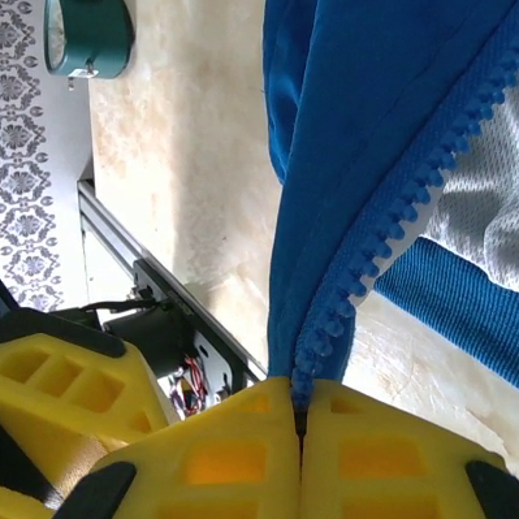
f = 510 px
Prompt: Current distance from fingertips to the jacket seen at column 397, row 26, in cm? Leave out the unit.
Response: 7.7

